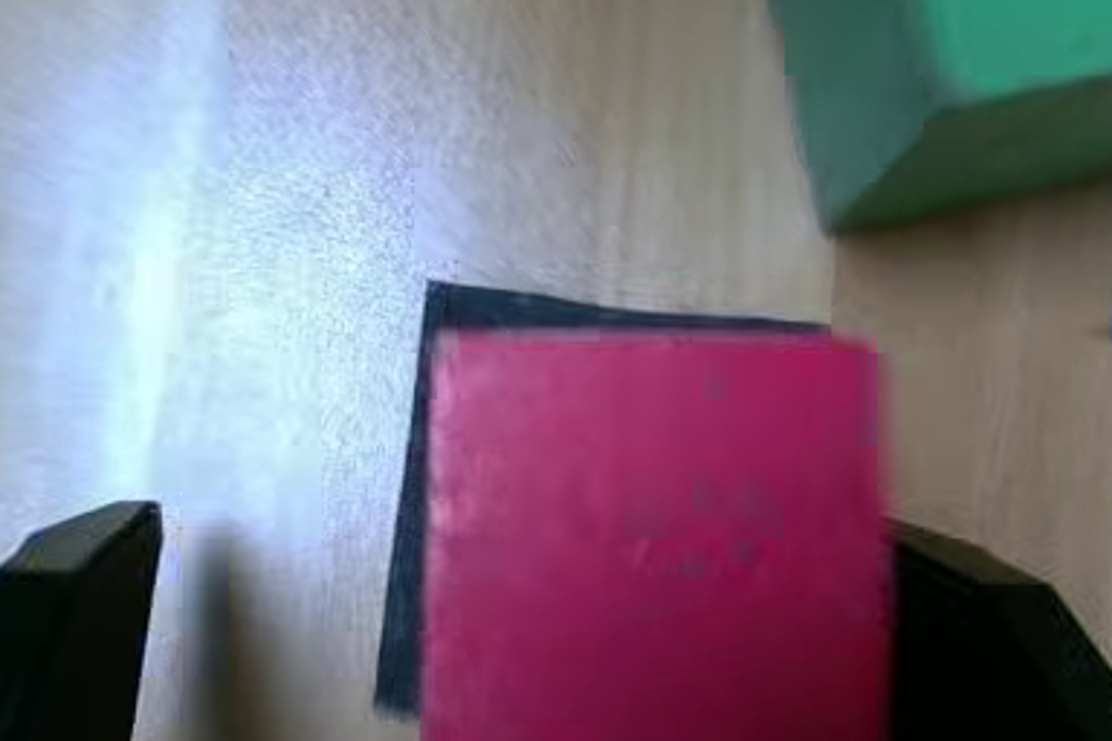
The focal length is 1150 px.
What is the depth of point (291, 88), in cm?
15.4
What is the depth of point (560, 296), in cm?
14.8
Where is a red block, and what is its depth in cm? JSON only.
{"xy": [661, 536], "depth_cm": 10.5}
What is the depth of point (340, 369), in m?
0.150
